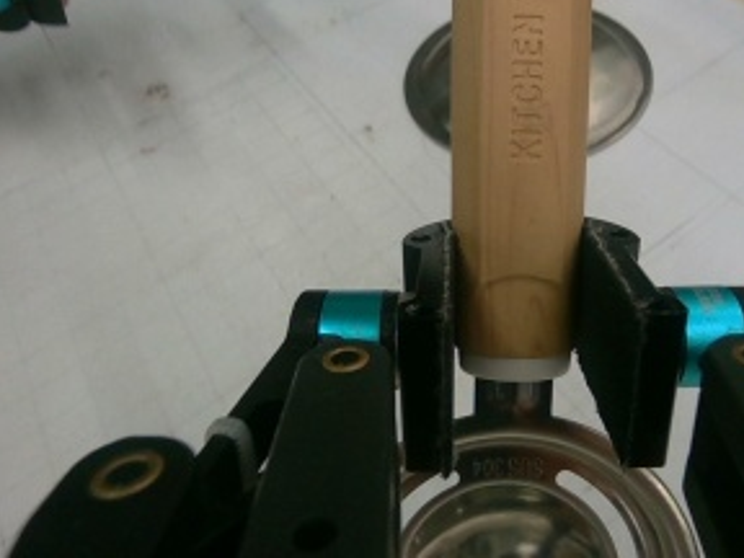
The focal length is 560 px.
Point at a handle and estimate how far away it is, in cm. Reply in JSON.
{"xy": [517, 130], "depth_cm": 9.2}
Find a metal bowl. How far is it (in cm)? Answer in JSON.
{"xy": [616, 81], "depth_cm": 31.9}
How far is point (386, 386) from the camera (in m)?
0.06
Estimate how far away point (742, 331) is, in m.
0.07
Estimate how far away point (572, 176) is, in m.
0.10
